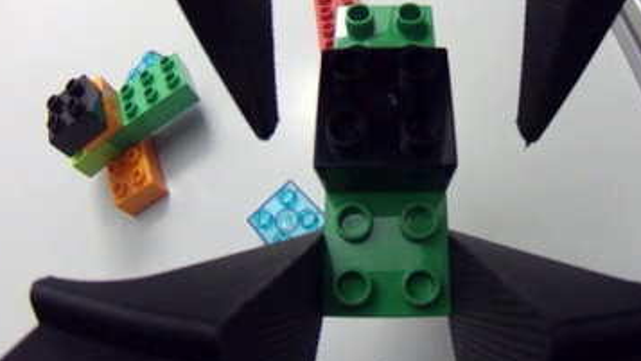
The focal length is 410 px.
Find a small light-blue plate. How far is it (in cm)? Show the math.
Location: (286, 214)
Opposite edges: (263, 239), (310, 199)
Size in pixels = √((310 − 263)² + (239 − 199)²) = 62 px
Actual size ≈ 3.0 cm
Distance = focal length × actual size / size in pixels = 410 × 3.0 / 62 = 19.8 cm
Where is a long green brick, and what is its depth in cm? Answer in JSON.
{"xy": [388, 266], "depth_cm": 10.1}
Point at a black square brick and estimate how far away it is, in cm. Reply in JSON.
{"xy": [386, 115], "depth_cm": 9.8}
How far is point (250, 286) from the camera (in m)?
0.056
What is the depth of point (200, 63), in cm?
27.2
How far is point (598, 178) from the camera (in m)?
0.199
